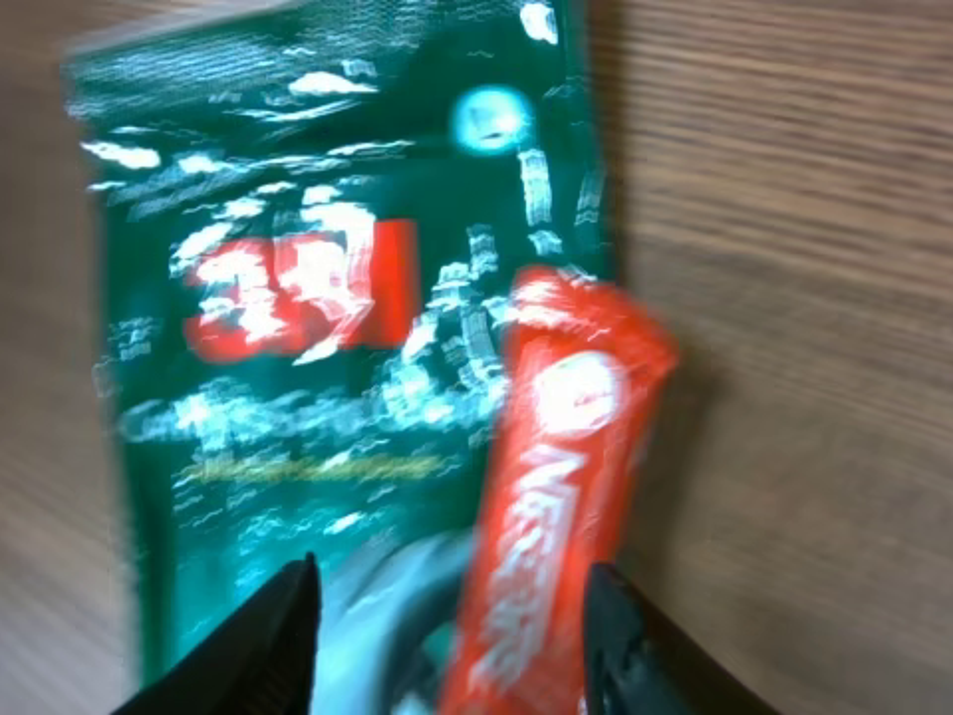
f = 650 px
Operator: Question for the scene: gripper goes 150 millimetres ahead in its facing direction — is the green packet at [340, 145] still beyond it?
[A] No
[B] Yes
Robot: [A]
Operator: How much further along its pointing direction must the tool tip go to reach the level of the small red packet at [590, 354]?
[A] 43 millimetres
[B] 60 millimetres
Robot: [A]
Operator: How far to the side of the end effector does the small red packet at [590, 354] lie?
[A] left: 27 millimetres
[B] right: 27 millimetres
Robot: [B]
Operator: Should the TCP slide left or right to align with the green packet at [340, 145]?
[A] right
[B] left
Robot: [B]
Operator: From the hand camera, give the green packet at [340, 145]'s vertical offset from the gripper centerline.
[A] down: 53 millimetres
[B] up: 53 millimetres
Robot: [B]
